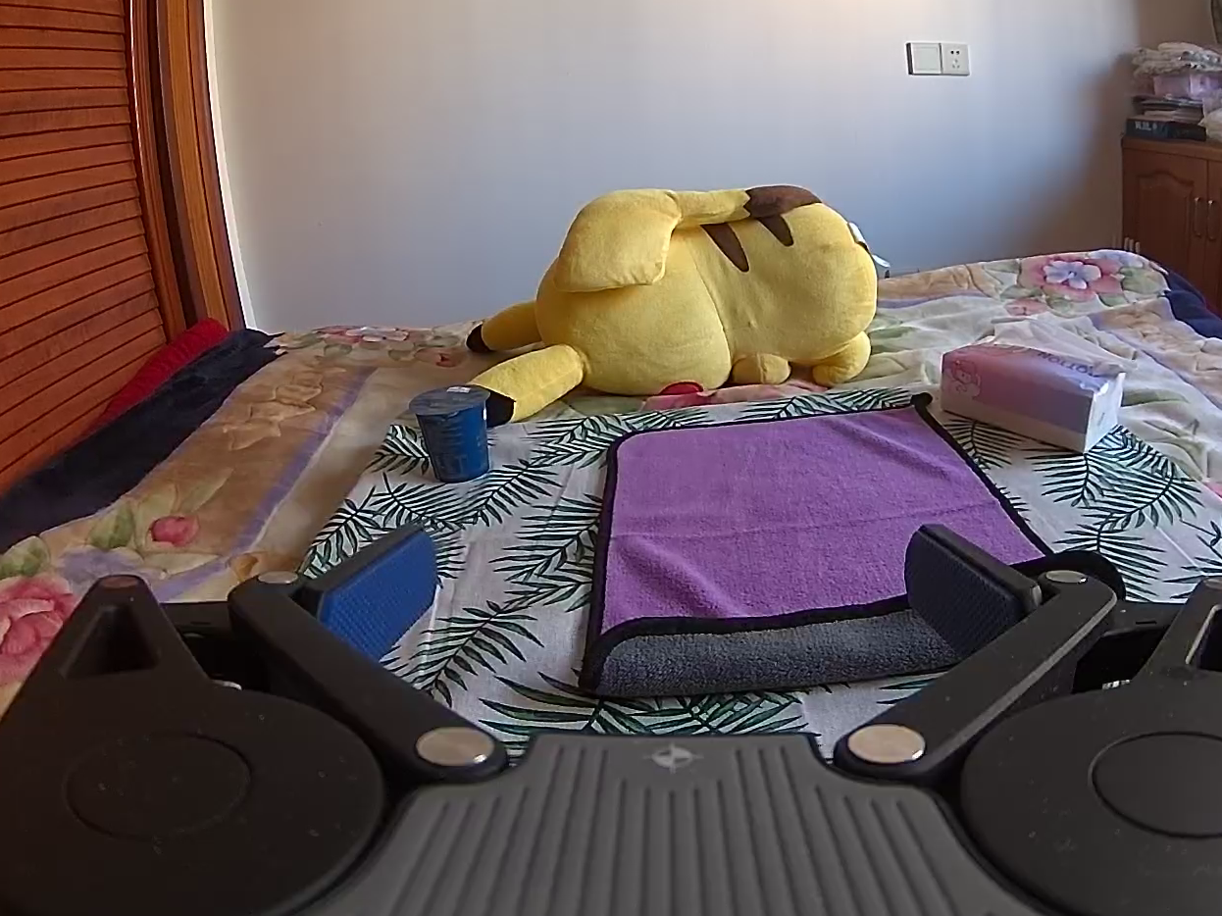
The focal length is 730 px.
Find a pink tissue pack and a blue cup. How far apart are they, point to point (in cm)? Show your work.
Pink tissue pack: pixel (1033, 392), depth ≈ 55.6 cm
Blue cup: pixel (451, 434), depth ≈ 55.8 cm
Gap across the image ≈ 47.5 cm
Depth gap = 55.8 − 55.6 = 0.2 cm
Straight-line distance = √(gap across the image² + depth gap²) = √(47.5² + 0.2²) = 47.5 cm
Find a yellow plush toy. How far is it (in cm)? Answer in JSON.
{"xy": [709, 307], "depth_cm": 77.2}
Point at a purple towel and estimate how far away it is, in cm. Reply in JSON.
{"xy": [797, 508], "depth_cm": 49.3}
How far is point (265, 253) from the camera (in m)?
1.737
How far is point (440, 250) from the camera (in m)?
1.763
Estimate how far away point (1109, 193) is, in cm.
175.1
